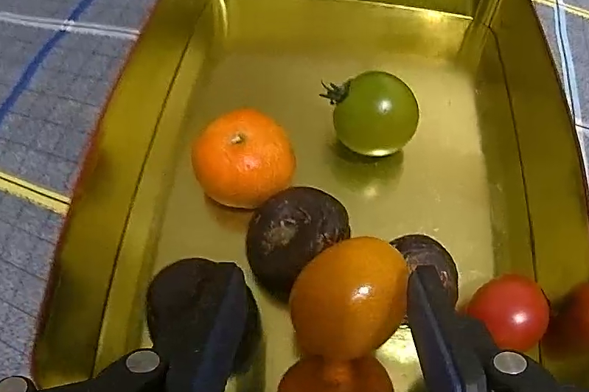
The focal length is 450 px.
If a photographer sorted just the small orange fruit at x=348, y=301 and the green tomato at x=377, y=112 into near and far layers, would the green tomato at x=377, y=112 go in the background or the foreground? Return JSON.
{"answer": "the background"}
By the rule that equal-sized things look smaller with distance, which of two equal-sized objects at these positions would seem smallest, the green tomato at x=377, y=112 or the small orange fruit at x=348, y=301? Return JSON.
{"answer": "the green tomato"}
